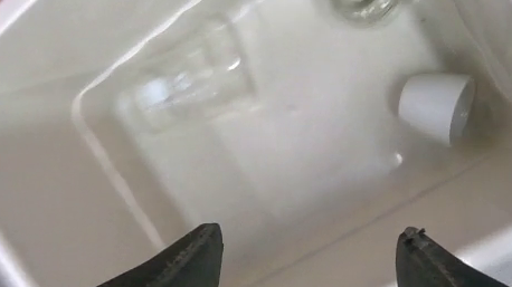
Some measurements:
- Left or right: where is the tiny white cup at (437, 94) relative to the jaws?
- right
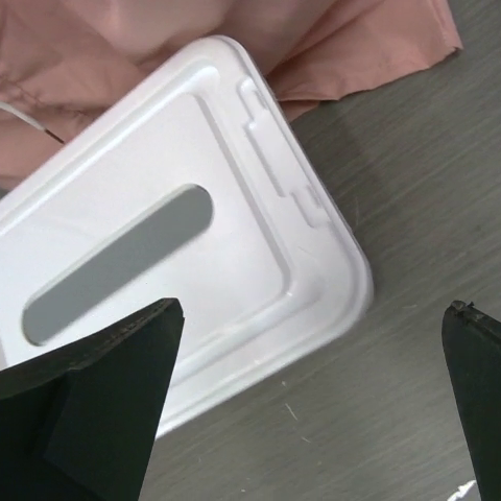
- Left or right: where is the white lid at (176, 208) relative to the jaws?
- left
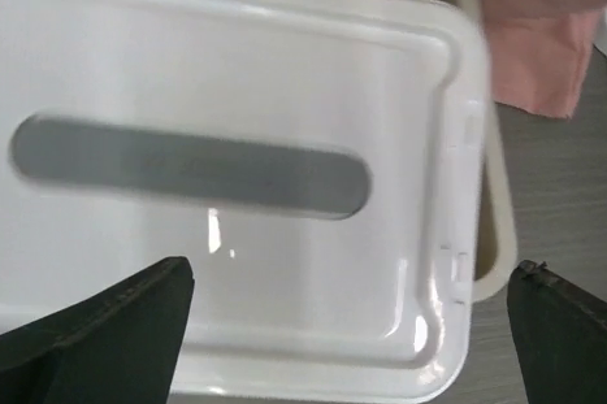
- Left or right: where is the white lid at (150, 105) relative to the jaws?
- left
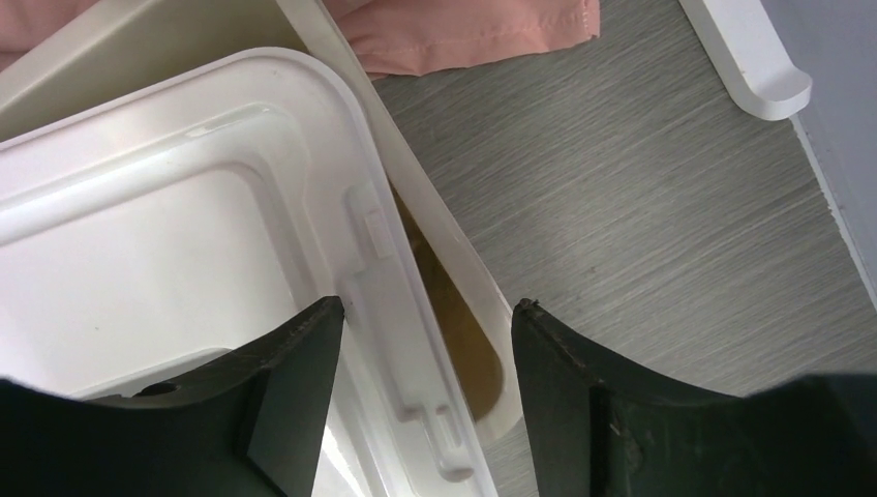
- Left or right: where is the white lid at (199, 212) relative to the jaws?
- left
